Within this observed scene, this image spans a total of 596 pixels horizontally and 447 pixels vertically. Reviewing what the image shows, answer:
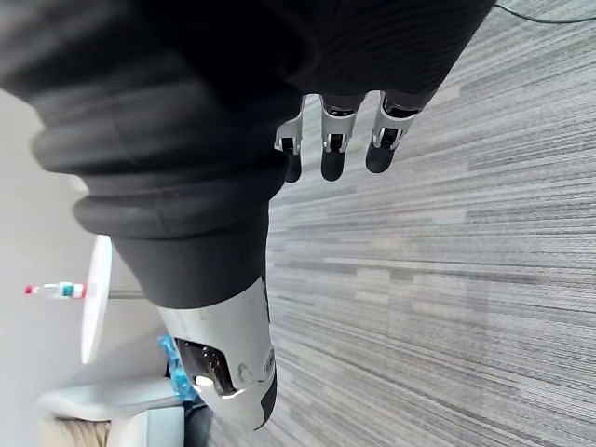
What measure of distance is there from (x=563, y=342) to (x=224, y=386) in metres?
0.634

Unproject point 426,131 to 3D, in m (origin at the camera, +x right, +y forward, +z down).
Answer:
(0.338, 0.690, -0.252)

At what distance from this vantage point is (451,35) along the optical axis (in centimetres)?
6.1

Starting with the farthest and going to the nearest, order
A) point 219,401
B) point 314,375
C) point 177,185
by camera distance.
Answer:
1. point 314,375
2. point 219,401
3. point 177,185

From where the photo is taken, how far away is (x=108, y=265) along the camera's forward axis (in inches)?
43.52

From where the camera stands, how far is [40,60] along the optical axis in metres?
0.038

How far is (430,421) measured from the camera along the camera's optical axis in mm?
609

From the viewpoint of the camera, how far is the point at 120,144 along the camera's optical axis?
0.044 meters

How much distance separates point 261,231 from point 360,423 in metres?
0.868

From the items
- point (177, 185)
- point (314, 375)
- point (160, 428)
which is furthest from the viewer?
point (160, 428)

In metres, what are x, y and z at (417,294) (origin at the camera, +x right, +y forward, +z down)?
(0.304, 0.666, 0.144)

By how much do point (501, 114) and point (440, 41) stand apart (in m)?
0.677

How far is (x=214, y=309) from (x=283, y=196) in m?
1.107

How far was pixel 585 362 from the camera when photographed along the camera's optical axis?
1.431 ft

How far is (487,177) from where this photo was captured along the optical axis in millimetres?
578

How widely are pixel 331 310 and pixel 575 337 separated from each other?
0.550 metres

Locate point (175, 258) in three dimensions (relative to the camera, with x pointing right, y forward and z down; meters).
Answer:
(-0.022, 0.055, 0.005)

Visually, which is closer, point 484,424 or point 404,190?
point 484,424

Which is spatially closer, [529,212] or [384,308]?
[529,212]

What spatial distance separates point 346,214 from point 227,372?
0.832 meters

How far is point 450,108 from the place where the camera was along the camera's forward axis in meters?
0.651

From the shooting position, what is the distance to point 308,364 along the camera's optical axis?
91.9 cm

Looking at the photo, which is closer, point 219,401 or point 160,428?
point 219,401
